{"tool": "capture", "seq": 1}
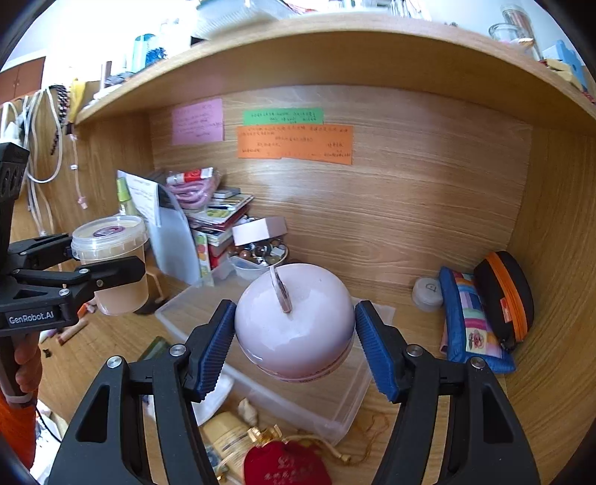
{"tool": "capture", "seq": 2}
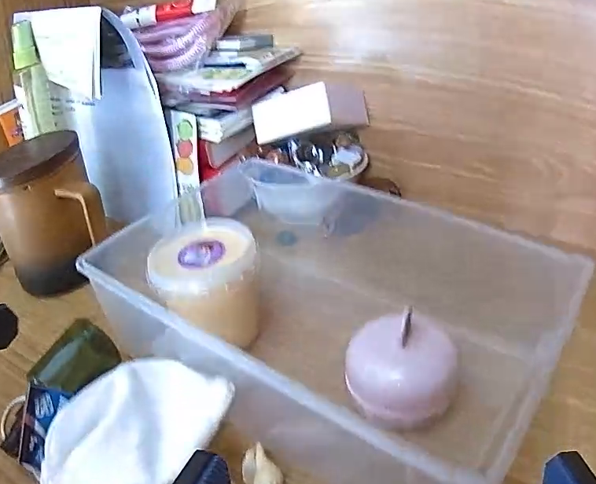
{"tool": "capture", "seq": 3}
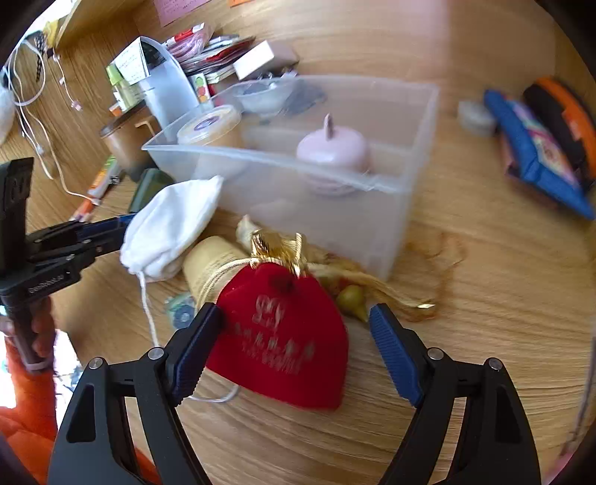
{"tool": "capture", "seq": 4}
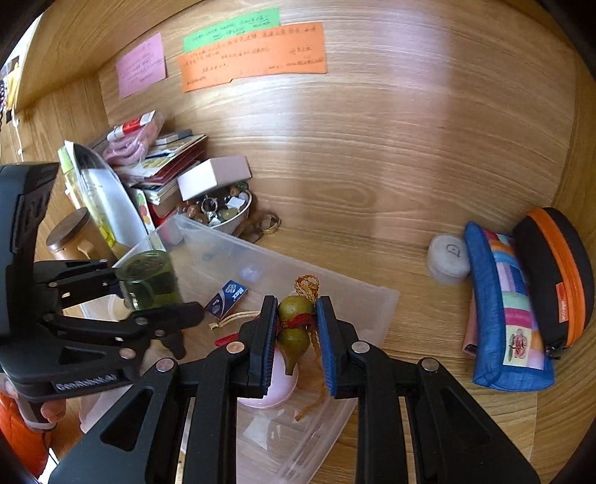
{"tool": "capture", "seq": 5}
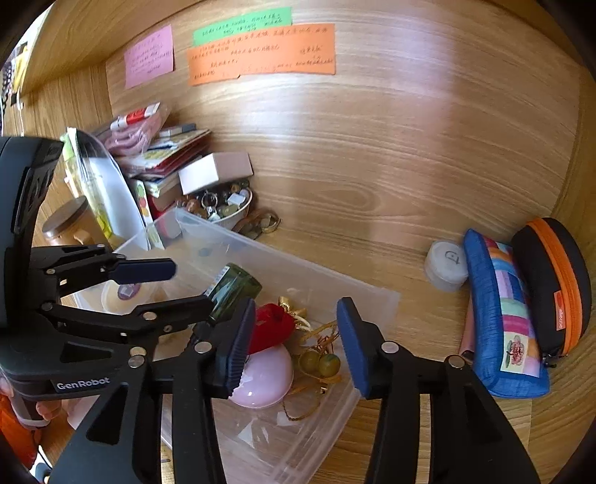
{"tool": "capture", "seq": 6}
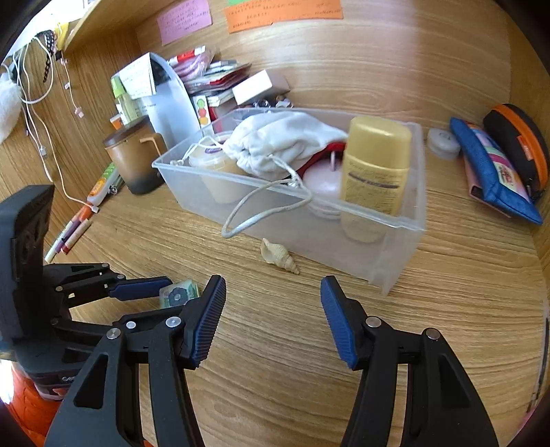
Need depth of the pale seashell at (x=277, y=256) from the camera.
~17.2cm
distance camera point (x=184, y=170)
~17.7cm
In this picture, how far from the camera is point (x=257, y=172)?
~16.9cm
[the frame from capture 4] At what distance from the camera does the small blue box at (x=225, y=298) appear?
~23.8cm
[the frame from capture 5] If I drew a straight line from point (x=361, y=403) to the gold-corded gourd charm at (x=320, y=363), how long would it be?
~5.4cm
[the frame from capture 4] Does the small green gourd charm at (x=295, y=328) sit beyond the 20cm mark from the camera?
no
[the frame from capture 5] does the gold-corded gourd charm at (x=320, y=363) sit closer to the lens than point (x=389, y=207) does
yes
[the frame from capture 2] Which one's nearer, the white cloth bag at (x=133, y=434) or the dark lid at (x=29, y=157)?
the white cloth bag
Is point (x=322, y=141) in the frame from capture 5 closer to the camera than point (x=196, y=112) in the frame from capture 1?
yes
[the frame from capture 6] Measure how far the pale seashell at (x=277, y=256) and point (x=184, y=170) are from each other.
~11.3cm
